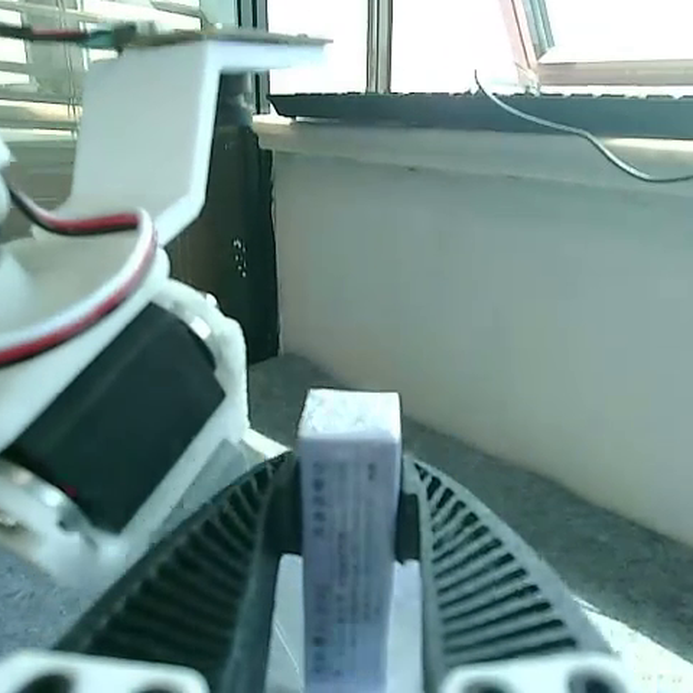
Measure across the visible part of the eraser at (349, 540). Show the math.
Physical span ≈ 1.7 cm
Edge pixels: (302, 540), (394, 540)
Span in the image = 394 - 302 = 92 px
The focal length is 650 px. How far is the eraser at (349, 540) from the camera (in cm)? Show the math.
Depth = focal length × physical span / span in the image = 650 × 1.7 / 92 = 12.0 cm
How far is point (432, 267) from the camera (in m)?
0.595
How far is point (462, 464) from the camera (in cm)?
56.2
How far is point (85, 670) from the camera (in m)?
0.069
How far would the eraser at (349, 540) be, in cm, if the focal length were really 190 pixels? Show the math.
Depth = focal length × physical span / span in the image = 190 × 1.7 / 92 = 3.5 cm
